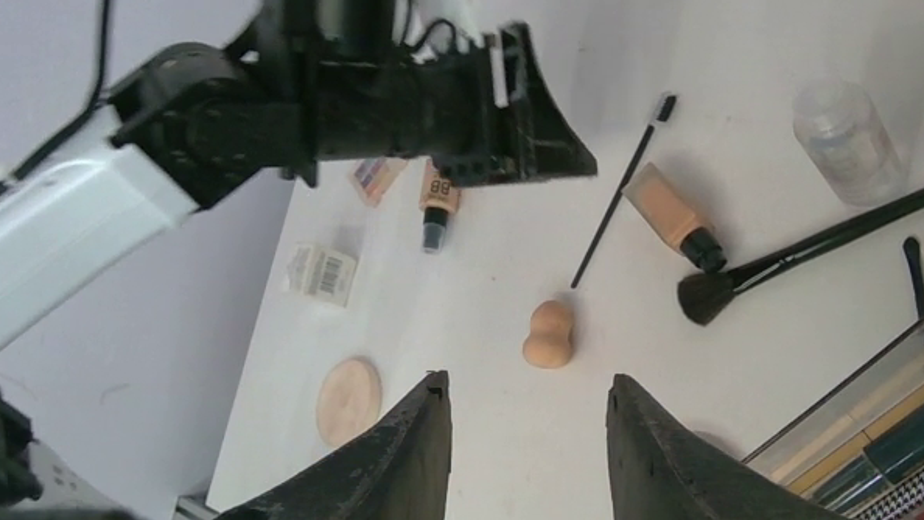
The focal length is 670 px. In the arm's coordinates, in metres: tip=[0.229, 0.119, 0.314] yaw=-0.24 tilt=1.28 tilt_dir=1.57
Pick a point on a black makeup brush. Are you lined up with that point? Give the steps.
Black makeup brush: at (707, 291)
Where the gripper would land if lowered vertically: (870, 467)
Gap right in the image ≈ -0.086 m
Gap up in the image ≈ 0.121 m
Image right, in the arm's axes = (cos(yaw), sin(yaw)) = (cos(-0.24), sin(-0.24)) = (0.971, -0.238)
Image up, in the arm's axes = (-sin(yaw), cos(yaw)) = (0.238, 0.971)
Move = gap right · image right + gap up · image up = -0.086 · (0.971, -0.238) + 0.121 · (0.238, 0.971) = (-0.055, 0.138) m
Target = tip + move = (0.229, 0.119) + (-0.055, 0.138) = (0.174, 0.257) m
Length of the move = √((-0.055)² + 0.138²) = 0.149 m
Lined up (within 0.02 m)? 0.149 ≥ 0.02, so no
